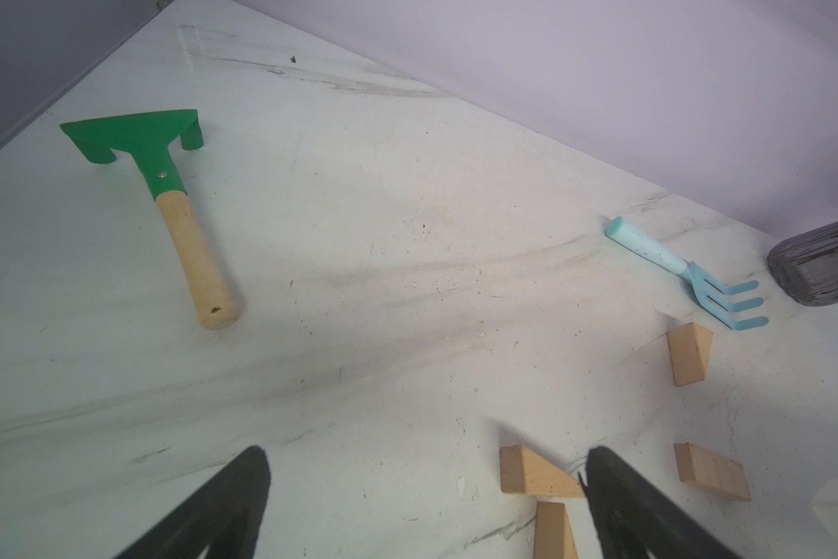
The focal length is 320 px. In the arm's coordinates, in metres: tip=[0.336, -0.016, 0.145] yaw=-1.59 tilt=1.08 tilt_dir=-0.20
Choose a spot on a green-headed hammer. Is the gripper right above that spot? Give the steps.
Green-headed hammer: pixel (147, 148)
Going straight down, the gripper lands at: (362, 487)
Error right in the picture ~ -0.169 m
Error up in the picture ~ 0.177 m
Picture right, in the arm's axes = (cos(yaw), sin(yaw)) = (cos(-1.59), sin(-1.59)) = (-0.019, -1.000)
Picture up, in the arm's axes = (-sin(yaw), cos(yaw)) = (1.000, -0.019)
Move = error right * picture right + error up * picture up = -0.169 * (-0.019, -1.000) + 0.177 * (1.000, -0.019) = (0.180, 0.166) m
Goal = tip + move = (0.336, -0.016) + (0.180, 0.166) = (0.516, 0.150) m
Length of the move = sqrt(0.180**2 + 0.166**2) = 0.245 m
Lined up (within 0.02 m)? 0.245 >= 0.02, so no
